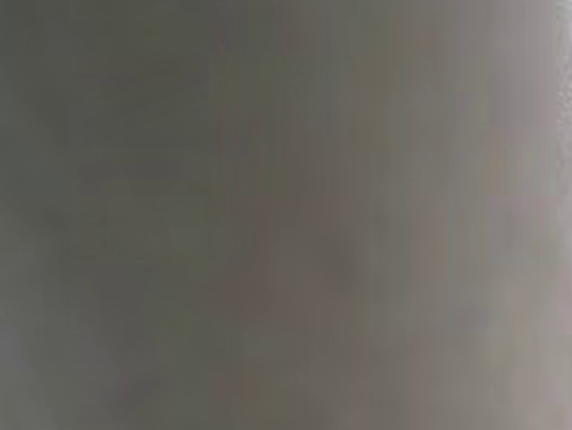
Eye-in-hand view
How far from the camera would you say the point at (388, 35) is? Looks like 4.9 centimetres.
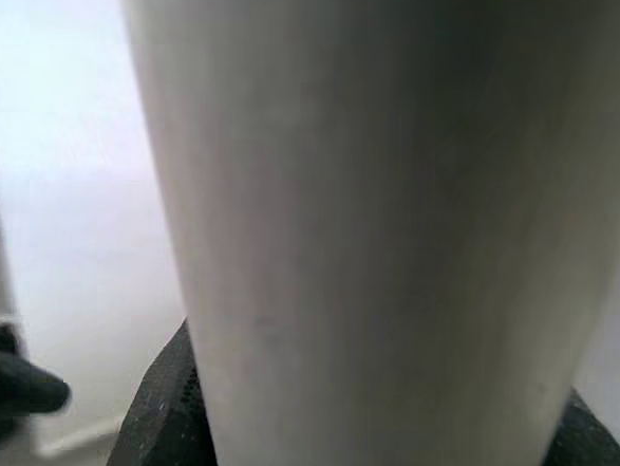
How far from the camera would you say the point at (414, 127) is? Looks like 4.2 centimetres.
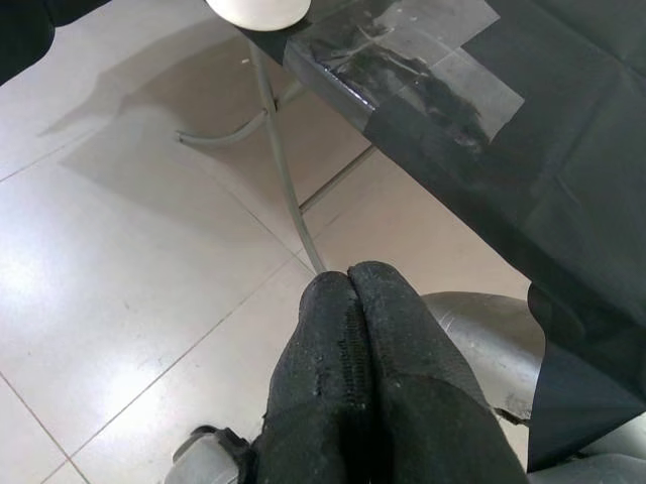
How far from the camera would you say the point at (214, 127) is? Looks like 99.1 centimetres.
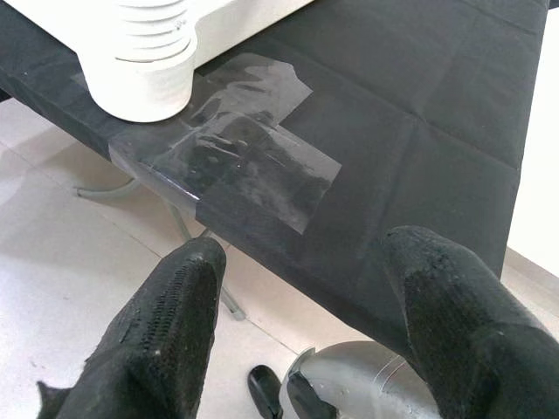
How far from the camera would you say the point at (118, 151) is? Looks like 22.6 centimetres.
